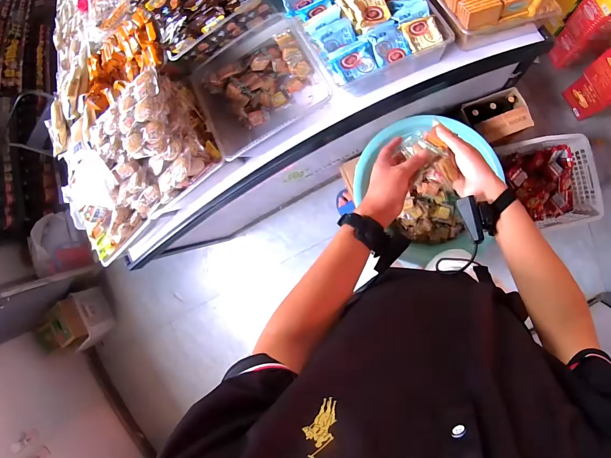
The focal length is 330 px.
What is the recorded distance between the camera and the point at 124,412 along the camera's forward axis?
7.866 feet

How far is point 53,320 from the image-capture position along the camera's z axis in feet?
6.900

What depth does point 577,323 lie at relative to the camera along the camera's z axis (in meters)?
0.312

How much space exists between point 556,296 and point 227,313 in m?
1.647

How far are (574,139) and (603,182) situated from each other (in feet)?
0.950

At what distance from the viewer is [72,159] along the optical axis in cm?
88.8

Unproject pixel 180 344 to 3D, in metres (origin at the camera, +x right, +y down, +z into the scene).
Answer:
(-0.799, 0.690, 1.880)

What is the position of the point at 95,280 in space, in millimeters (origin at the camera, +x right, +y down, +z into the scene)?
(-1632, 327, 2160)

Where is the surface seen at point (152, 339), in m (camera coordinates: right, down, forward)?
(-1.055, 0.707, 1.981)

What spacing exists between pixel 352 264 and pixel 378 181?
14.4cm

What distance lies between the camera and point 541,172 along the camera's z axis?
116.5cm

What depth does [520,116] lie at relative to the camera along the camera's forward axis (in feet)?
3.201

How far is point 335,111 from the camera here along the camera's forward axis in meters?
0.797

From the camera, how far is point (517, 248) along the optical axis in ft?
1.336

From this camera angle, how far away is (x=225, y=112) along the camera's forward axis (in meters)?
0.902
